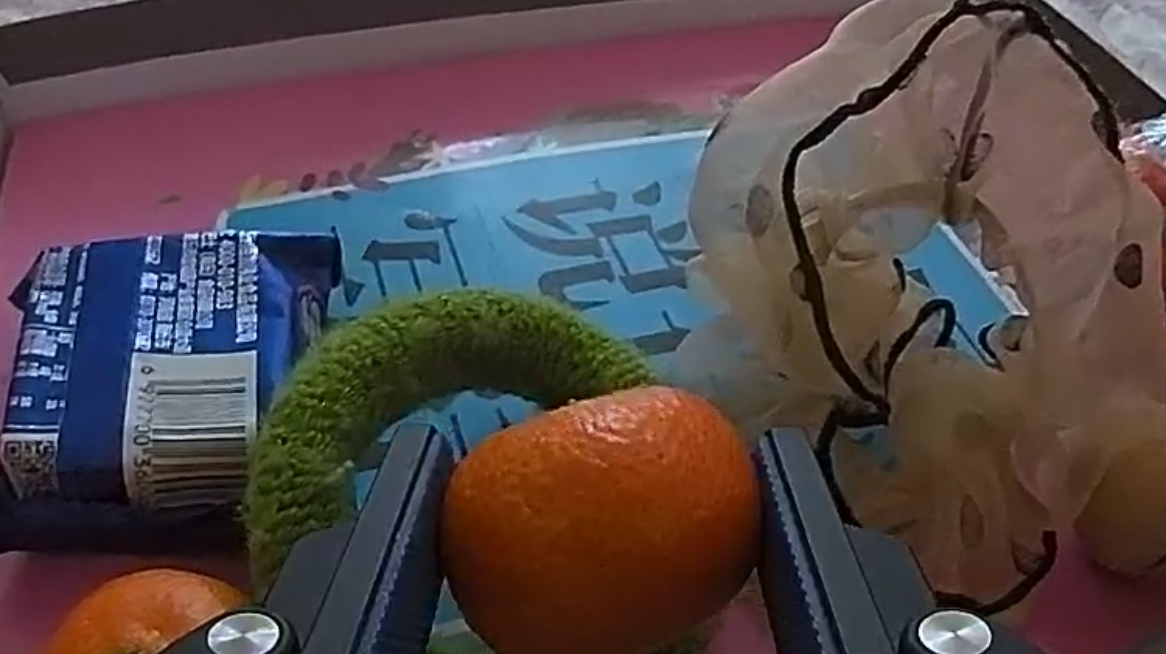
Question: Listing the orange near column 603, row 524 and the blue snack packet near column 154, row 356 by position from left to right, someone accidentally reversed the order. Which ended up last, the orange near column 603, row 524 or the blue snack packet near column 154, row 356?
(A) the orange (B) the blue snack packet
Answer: (B)

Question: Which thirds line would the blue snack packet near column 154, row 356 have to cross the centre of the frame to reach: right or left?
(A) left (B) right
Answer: (B)

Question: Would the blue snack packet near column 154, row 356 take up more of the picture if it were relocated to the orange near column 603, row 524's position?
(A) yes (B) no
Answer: (A)

